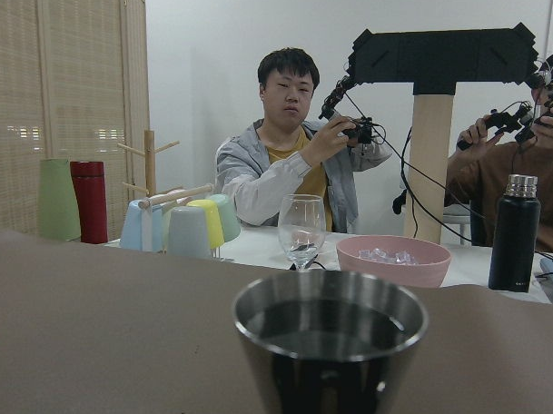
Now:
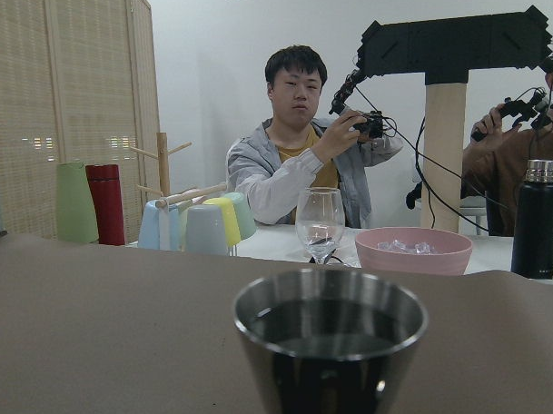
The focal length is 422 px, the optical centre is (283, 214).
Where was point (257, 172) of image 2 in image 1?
[245, 172]
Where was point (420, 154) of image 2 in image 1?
[406, 163]
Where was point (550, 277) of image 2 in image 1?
[526, 290]
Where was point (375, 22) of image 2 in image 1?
[367, 30]
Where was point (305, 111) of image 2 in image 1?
[296, 113]
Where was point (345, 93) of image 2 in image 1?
[335, 98]
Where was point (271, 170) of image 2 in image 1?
[259, 170]
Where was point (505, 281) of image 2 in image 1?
[476, 296]
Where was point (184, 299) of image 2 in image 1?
[162, 303]
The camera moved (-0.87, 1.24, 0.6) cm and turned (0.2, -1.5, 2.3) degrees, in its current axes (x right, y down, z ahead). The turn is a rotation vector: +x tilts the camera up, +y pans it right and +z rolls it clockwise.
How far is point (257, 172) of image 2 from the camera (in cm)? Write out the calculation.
Match in image 1: (245, 172)
Lens distortion: small
Corrected for the turn = (245, 172) rotated by (-0.2, 1.5, -2.3) degrees = (255, 175)
Disparity in y = 175 - 172 = 3 px, too small to triangulate
Depth by eye ≈ 132.5 cm
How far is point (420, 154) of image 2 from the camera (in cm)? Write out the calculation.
Match in image 1: (406, 163)
Lens distortion: small
Corrected for the turn = (406, 163) rotated by (-0.2, 1.5, -2.3) degrees = (416, 159)
Disparity in y = 159 - 154 = 5 px, too small to triangulate
Depth by eye ≈ 107.5 cm
